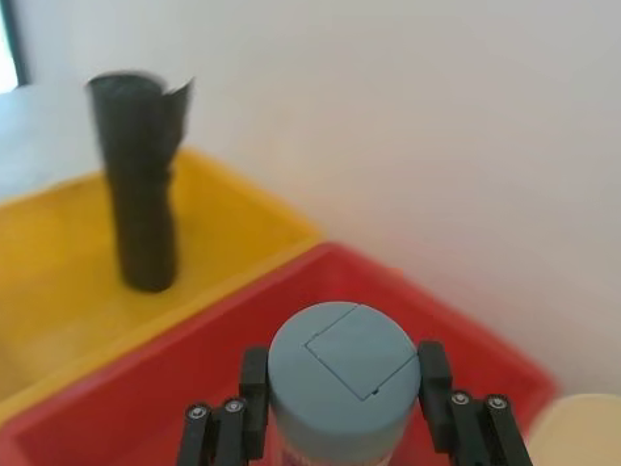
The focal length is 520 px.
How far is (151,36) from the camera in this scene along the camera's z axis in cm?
59.2

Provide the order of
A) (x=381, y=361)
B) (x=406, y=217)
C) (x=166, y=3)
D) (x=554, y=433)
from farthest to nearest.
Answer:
1. (x=166, y=3)
2. (x=406, y=217)
3. (x=554, y=433)
4. (x=381, y=361)

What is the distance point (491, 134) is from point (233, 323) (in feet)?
0.708

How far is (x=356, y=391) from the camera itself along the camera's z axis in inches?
6.03

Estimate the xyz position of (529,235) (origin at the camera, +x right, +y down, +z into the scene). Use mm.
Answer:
(153, 2, 356)

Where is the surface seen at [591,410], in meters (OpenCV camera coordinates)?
(0.163, 0.103, 0.290)

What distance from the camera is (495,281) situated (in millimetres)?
384

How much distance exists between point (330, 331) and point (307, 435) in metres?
0.033

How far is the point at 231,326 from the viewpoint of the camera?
304 millimetres

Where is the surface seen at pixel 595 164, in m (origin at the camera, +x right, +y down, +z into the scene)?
(0.174, -0.042, 0.311)

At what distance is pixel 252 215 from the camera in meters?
0.457

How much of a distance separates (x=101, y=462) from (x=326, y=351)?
181mm

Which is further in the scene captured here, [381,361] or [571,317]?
[571,317]

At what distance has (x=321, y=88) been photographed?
450mm

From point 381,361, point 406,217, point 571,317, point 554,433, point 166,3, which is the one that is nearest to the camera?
point 381,361

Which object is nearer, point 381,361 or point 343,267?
point 381,361

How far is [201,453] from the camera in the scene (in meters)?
0.137

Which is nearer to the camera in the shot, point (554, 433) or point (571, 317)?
point (554, 433)

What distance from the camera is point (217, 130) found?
55.9cm

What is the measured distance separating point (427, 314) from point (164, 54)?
427 millimetres

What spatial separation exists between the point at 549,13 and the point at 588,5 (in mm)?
23

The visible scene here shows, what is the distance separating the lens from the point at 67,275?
41.5 cm
